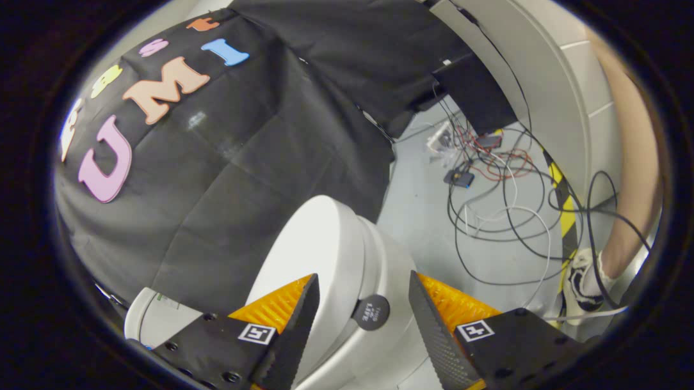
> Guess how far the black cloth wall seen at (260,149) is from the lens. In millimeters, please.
It's about 725 mm away.
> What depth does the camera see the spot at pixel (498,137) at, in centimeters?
Roughly 52 cm from the viewpoint.
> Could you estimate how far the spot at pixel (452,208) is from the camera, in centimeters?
Estimated at 56 cm.
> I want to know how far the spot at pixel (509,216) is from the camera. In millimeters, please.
Around 381 mm.
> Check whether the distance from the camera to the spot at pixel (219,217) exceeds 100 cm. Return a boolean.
false
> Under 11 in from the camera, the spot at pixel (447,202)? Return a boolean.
false
